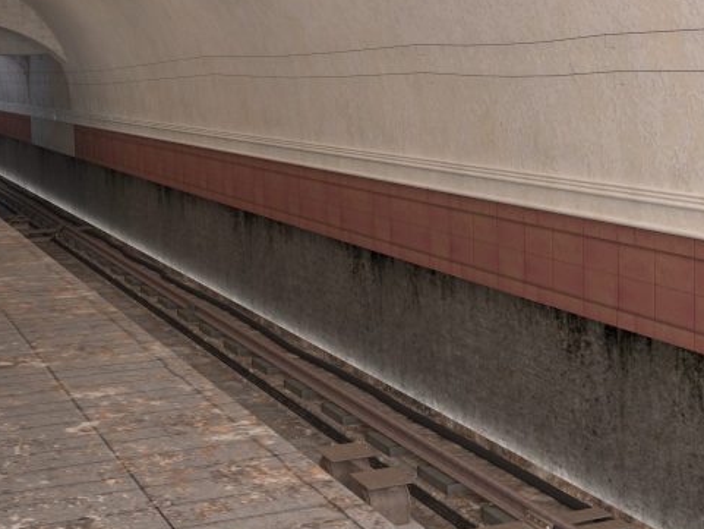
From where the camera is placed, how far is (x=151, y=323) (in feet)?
53.6

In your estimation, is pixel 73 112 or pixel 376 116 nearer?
pixel 376 116

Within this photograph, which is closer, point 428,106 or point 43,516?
point 43,516

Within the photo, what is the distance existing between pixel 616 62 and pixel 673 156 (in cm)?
72

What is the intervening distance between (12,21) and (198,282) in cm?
903

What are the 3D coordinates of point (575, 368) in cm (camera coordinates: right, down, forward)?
(157, 73, 916)

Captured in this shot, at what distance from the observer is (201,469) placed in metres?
6.67

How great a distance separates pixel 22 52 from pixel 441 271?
18210 millimetres

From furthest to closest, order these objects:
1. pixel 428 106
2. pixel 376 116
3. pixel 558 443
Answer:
pixel 376 116
pixel 428 106
pixel 558 443

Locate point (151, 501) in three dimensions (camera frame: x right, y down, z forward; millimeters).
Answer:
(-953, 1124, 6198)

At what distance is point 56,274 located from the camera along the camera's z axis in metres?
13.1

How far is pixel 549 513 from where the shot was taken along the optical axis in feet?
27.0

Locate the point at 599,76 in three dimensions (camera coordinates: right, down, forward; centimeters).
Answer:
(157, -119, 820)

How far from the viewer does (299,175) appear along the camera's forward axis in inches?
545

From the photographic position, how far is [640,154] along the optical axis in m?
8.00

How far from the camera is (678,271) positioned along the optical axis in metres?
7.79

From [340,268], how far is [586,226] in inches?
191

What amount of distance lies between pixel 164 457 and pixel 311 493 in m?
1.00

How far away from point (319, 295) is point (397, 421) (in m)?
3.64

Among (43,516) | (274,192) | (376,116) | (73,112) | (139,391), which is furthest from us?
(73,112)

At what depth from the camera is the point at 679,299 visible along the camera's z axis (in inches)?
307

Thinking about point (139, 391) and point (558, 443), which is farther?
point (558, 443)

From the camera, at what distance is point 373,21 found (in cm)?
1099
